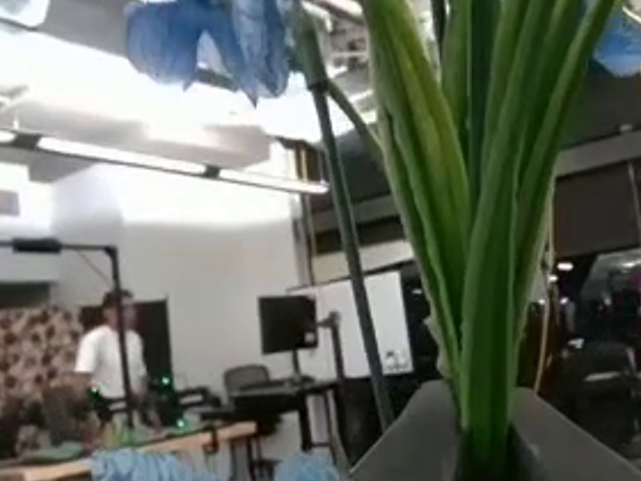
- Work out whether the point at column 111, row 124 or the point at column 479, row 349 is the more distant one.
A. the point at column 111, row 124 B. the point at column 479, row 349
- A. the point at column 111, row 124
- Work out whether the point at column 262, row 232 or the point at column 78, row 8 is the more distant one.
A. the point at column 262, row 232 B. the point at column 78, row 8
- A. the point at column 262, row 232
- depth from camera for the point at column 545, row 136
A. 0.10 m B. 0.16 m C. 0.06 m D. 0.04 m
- A. 0.10 m
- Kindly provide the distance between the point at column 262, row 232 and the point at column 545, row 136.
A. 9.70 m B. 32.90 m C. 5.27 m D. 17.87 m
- C. 5.27 m
